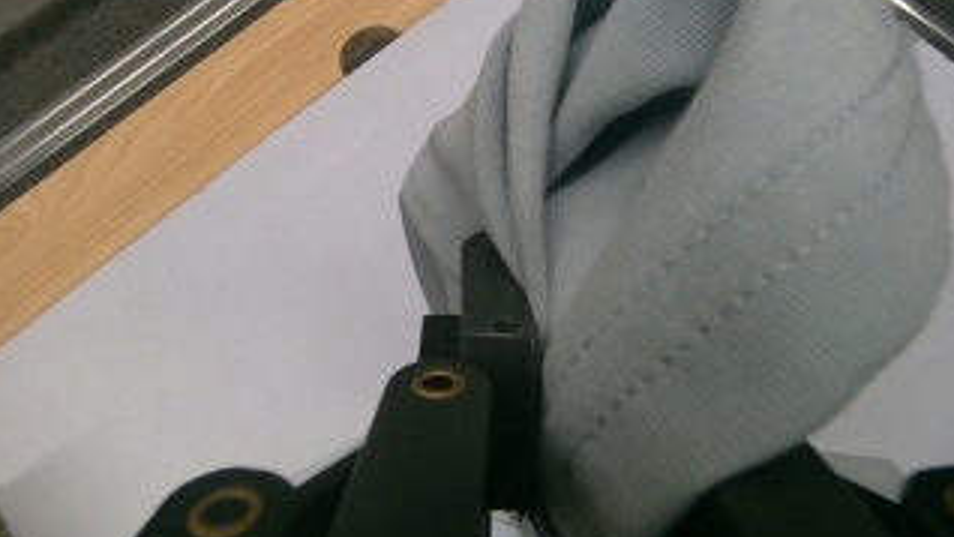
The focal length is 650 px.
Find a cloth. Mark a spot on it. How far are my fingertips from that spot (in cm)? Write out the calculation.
Where the fingertips would meet: at (517, 286), depth ≈ 11.4 cm
Cloth: at (685, 157), depth ≈ 6.5 cm
Ahead = object depth − fingertip depth = 6.5 − 11.4 = -4.9 cm
Right of the fingertips ≈ 1.3 cm
Down from the fingertips ≈ -1.6 cm
Distance = √(ahead² + right² + down²) = √((-4.9)² + 1.3² + (-1.6)²) = 5.3 cm
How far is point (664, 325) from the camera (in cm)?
6.5
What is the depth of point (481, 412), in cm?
7.0
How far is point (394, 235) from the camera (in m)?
0.39
